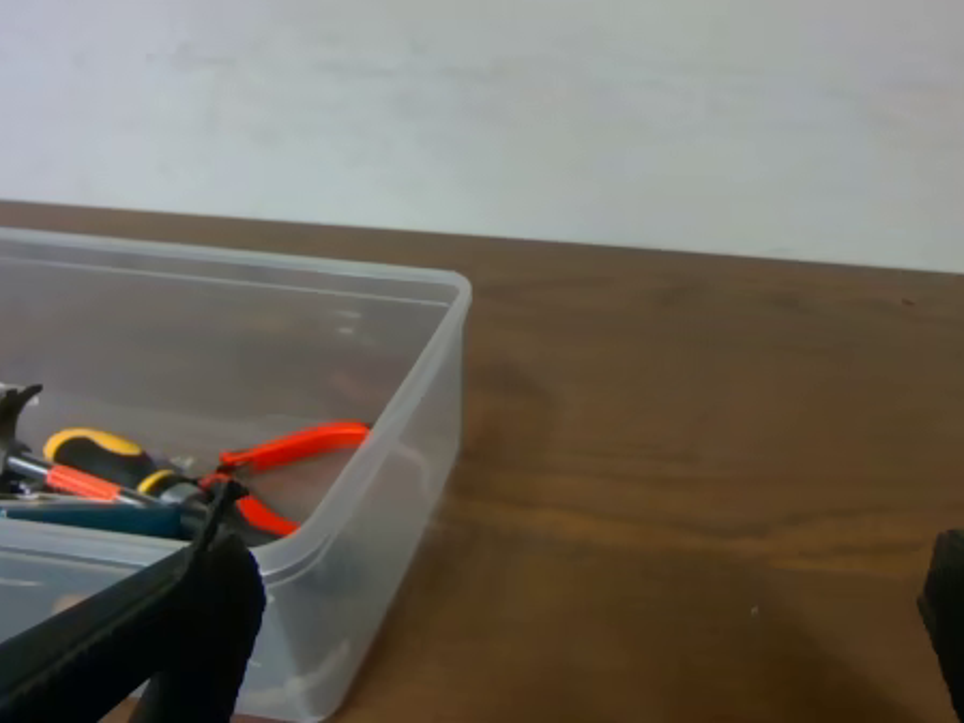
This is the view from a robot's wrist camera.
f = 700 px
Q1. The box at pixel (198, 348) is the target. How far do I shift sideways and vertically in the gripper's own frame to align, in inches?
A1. Left 8.2 inches, down 3.5 inches.

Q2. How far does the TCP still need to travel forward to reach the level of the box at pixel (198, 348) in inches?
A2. 10.2 inches.

